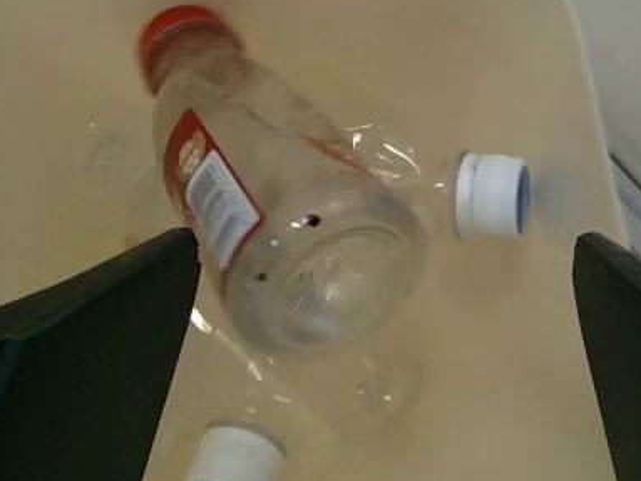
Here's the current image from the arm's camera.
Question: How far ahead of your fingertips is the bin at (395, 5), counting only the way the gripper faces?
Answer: Approx. 12.4cm.

